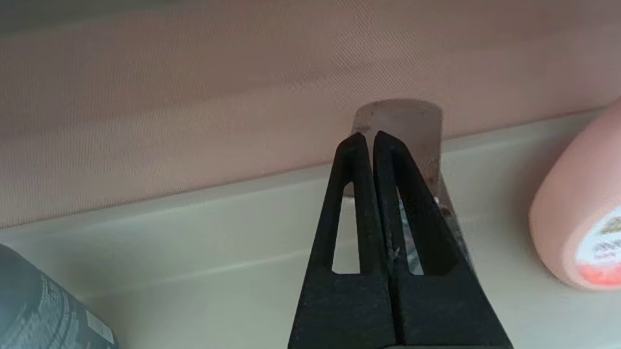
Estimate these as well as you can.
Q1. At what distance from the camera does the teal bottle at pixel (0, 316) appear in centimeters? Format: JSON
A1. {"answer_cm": 20.4}

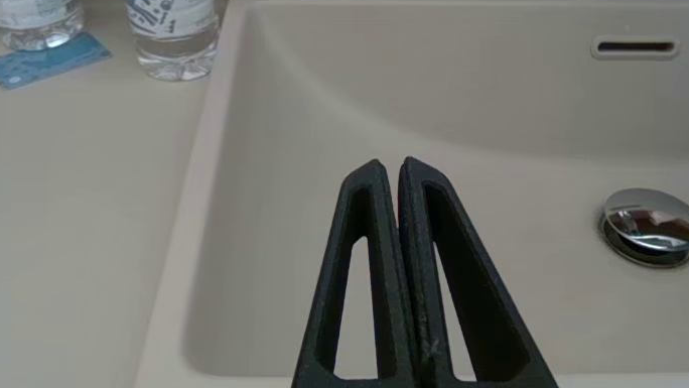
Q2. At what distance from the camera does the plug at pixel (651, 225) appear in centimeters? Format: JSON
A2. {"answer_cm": 45.1}

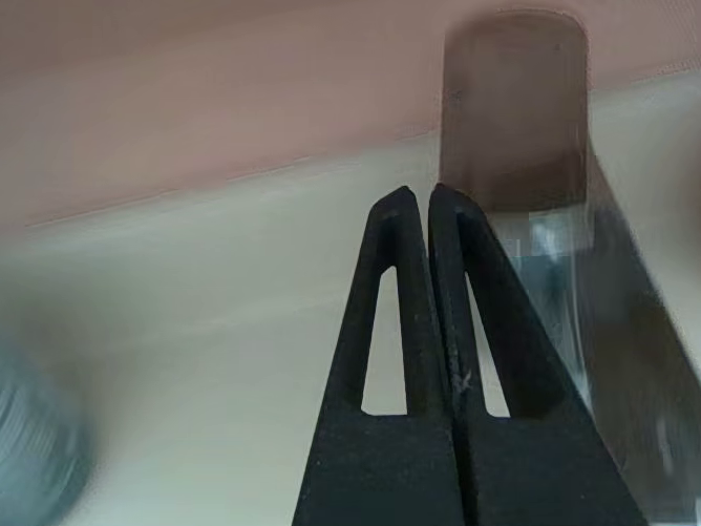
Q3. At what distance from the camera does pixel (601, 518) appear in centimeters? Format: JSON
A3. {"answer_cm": 7.2}

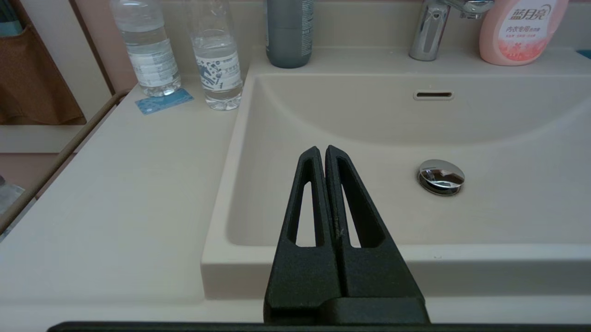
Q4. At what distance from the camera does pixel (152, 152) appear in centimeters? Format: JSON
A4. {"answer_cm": 39.5}

